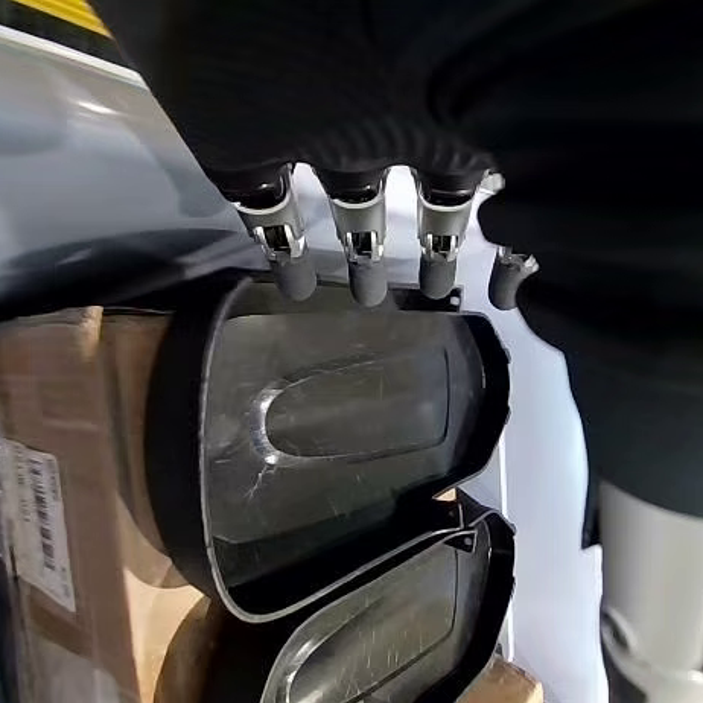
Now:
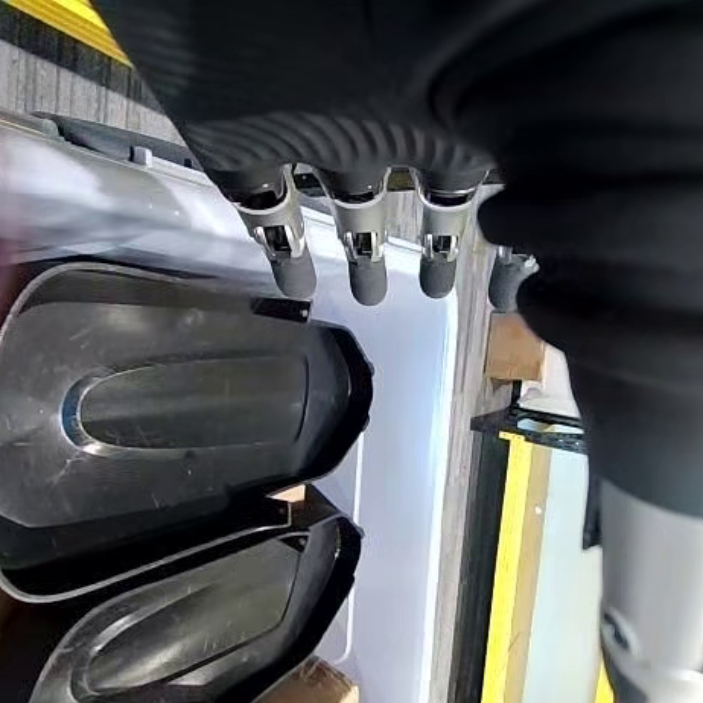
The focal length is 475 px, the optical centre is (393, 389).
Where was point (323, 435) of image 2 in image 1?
[468, 432]
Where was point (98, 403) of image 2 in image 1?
[278, 415]
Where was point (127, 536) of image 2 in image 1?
[316, 547]
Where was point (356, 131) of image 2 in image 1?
on the gripper
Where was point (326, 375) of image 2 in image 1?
[464, 367]
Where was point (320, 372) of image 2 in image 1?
[458, 365]
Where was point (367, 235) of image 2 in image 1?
on the gripper
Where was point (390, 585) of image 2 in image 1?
[550, 586]
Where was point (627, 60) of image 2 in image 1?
on the gripper
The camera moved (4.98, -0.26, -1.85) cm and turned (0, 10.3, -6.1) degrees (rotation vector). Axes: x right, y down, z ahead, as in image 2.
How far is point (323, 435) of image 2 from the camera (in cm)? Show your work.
Same point in image 1: (468, 432)
Lens distortion: small
With the camera's turn undone = (468, 432) rotated by (0, -10.3, 6.1) degrees = (377, 435)
Disparity in x = 377 - 323 = 54 px
Pixels from centre = 377 - 393 = -16 px
Depth = (focal length × move right - pixels from centre × move ahead) / disparity = (475 × 4.98 - (-16) × (-1.85)) / 54 = (2365.5 - 29.6) / 54 = 2335.9 / 54 = 43.3 cm
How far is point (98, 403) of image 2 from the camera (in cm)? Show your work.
Same point in image 1: (278, 415)
Lens distortion: small
With the camera's turn undone = (278, 415) rotated by (0, -10.3, 6.1) degrees = (180, 399)
Disparity in x = 180 - 98 = 82 px
Pixels from centre = 180 - 393 = -213 px
Depth = (focal length × move right - pixels from centre × move ahead) / disparity = (475 × 4.98 - (-213) × (-1.85)) / 82 = (2365.5 - 394.05) / 82 = 1971.45 / 82 = 24.0 cm
